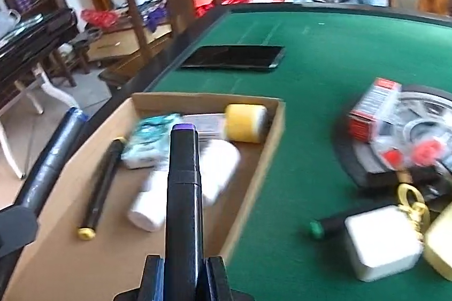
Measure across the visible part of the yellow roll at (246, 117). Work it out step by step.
Real size: about 4.1 cm
Edge pixels: (245, 143), (247, 103)
Size in the image = sqrt((247 - 245)^2 + (143 - 103)^2) = 40 px
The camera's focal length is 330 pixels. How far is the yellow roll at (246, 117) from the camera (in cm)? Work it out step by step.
Depth = focal length * real size / size in the image = 330 * 4.1 / 40 = 33.8 cm
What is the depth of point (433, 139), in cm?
25.9
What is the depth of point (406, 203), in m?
0.215
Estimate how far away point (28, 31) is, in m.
1.470
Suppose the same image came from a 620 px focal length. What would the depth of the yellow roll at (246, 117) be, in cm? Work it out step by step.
Depth = focal length * real size / size in the image = 620 * 4.1 / 40 = 63.5 cm
